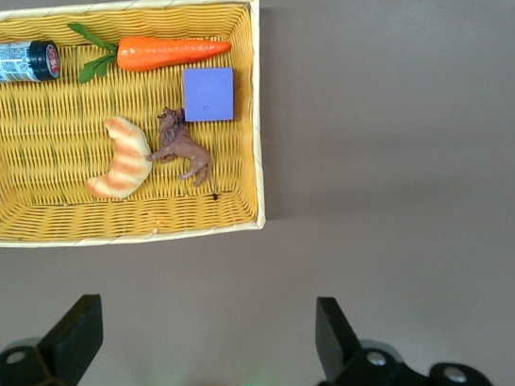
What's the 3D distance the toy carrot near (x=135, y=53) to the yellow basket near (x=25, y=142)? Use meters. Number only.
0.206

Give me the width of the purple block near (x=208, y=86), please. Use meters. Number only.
0.060

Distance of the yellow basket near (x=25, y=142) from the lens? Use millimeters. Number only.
504

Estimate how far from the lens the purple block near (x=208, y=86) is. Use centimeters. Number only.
44.0

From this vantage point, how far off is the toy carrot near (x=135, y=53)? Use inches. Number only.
17.6

